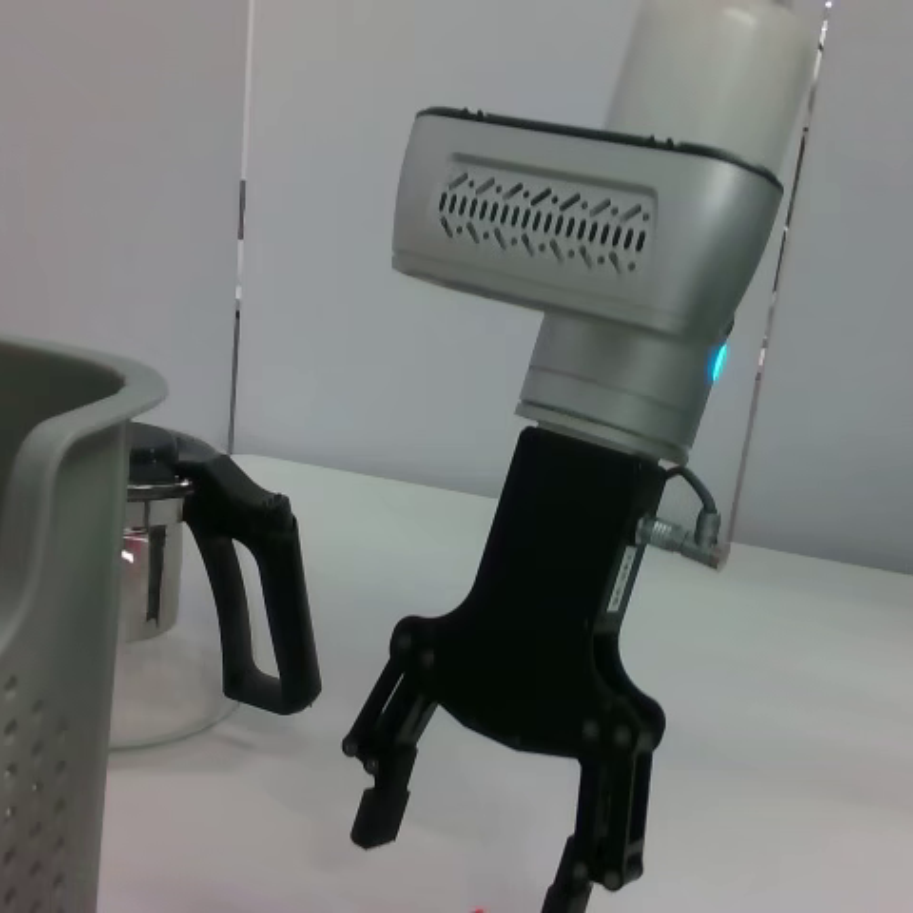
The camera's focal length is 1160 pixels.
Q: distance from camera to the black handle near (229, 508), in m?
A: roughly 0.460 m
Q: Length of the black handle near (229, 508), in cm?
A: roughly 11.0 cm
